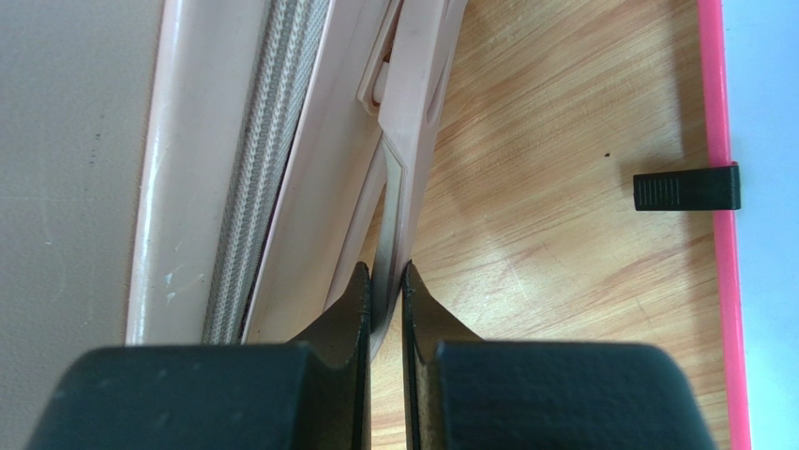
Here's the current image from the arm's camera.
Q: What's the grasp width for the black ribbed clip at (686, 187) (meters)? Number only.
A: 0.013
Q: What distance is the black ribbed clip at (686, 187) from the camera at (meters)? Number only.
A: 0.125
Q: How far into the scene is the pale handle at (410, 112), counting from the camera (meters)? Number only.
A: 0.123
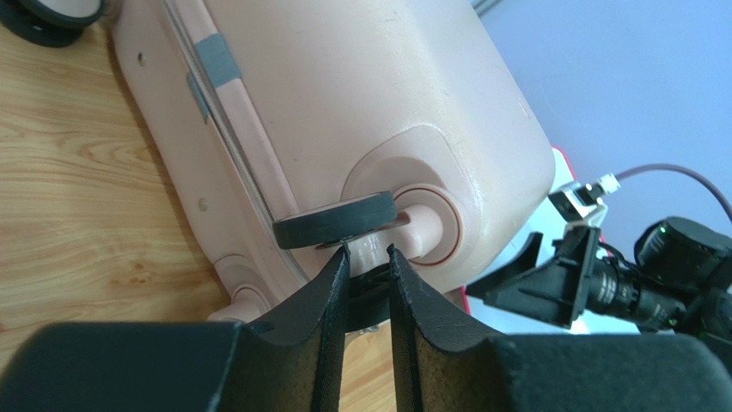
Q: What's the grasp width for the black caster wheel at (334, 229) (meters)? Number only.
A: 0.015
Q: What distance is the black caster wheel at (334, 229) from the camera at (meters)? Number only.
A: 0.156
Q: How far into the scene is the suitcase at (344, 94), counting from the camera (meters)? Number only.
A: 0.214
